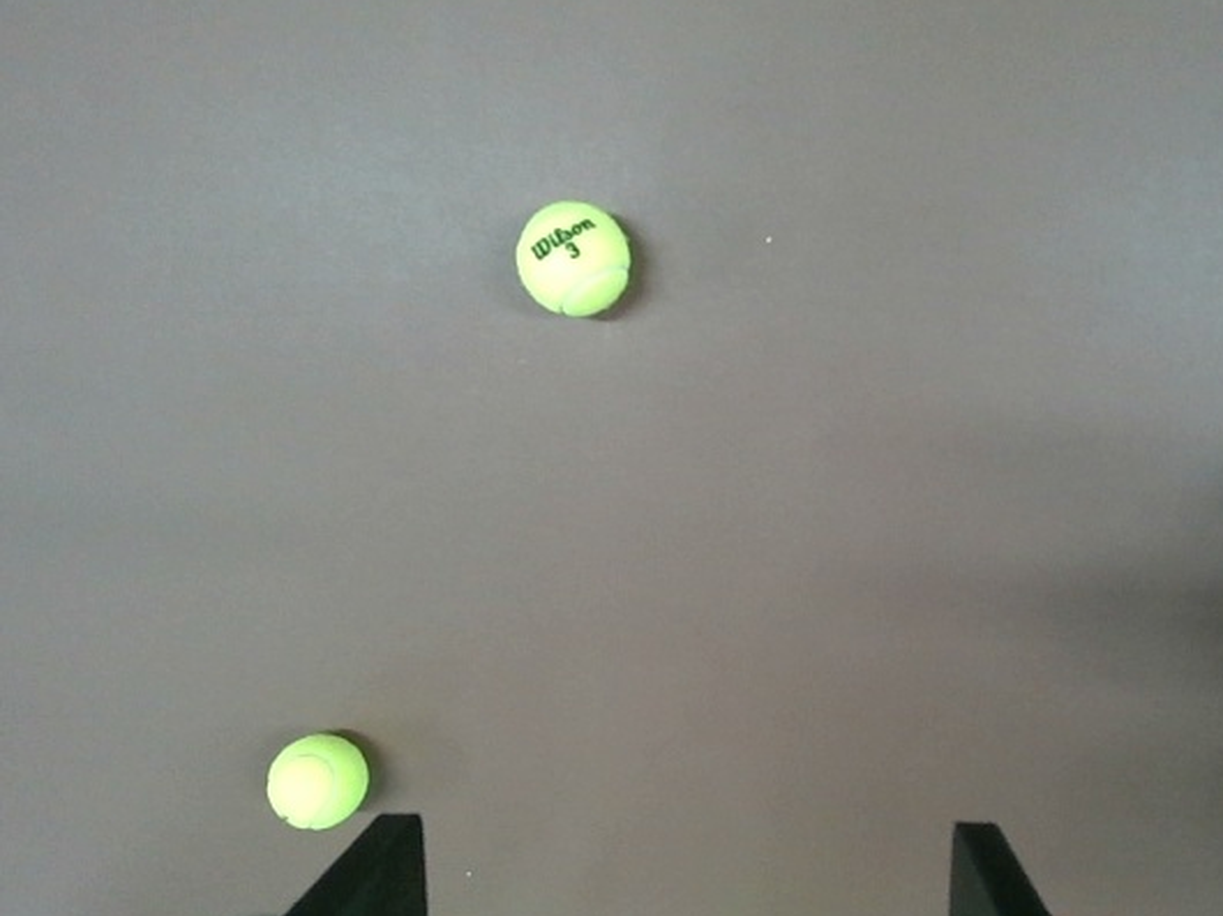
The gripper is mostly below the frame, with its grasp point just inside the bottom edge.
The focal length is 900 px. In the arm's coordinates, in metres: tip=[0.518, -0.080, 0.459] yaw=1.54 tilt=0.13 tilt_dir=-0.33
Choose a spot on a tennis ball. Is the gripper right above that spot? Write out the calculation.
Tennis ball: pixel (571, 245)
Spot straight below the gripper: (755, 483)
Gap right in the image: about -0.105 m
Gap up in the image: about 0.154 m
Image right, in the arm's axes = (cos(yaw), sin(yaw)) = (cos(1.54), sin(1.54)) = (0.031, 1.000)
Image up, in the arm's axes = (-sin(yaw), cos(yaw)) = (-1.000, 0.031)
Move = gap right * image right + gap up * image up = -0.105 * (0.031, 1.000) + 0.154 * (-1.000, 0.031) = (-0.157, -0.100) m
New position = tip + move = (0.518, -0.080) + (-0.157, -0.100) = (0.361, -0.180) m
Length of the move = sqrt((-0.157)^2 + (-0.100)^2) = 0.186 m
Lined up (within 0.02 m)? 0.186 >= 0.02, so no
